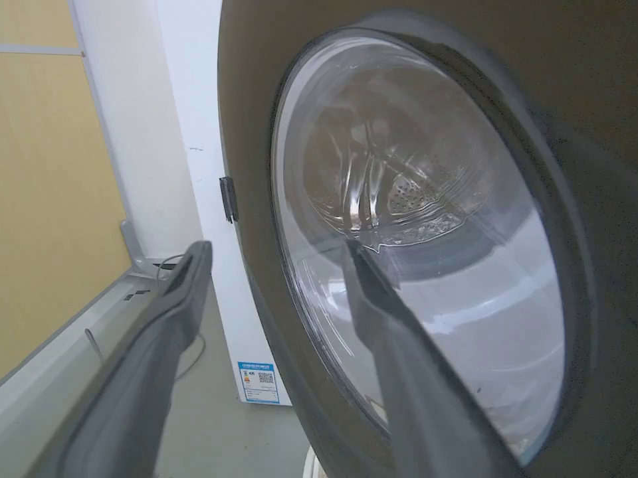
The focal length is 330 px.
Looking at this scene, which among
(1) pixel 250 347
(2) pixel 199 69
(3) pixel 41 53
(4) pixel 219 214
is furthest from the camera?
(3) pixel 41 53

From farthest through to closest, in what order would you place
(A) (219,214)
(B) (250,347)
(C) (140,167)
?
(C) (140,167) → (B) (250,347) → (A) (219,214)

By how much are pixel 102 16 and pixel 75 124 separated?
303 millimetres

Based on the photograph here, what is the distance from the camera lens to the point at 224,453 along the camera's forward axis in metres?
0.580

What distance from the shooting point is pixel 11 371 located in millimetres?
670

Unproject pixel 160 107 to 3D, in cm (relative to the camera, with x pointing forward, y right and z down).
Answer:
(88.9, -46.4, -38.6)

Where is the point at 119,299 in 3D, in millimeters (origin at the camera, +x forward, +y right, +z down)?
(1032, -678, 209)

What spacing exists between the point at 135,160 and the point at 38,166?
28.6 cm

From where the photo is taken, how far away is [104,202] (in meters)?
0.935

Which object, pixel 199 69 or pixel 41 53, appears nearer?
pixel 199 69

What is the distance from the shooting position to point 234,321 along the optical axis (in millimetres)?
545

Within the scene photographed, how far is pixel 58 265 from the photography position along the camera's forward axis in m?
0.786

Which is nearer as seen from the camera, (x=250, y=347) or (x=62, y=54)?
(x=250, y=347)

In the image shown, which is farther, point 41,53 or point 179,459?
point 41,53

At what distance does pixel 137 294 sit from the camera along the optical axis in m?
1.065

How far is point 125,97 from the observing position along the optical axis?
0.877 m

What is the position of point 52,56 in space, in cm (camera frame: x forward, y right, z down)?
(72.4, -67.8, -46.9)

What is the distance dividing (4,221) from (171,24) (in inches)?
25.51

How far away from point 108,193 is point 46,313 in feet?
1.273

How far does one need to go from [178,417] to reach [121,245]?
628 mm

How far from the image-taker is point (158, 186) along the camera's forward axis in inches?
39.61

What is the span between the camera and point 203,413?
65.4 cm

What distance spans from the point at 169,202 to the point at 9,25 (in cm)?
58.9
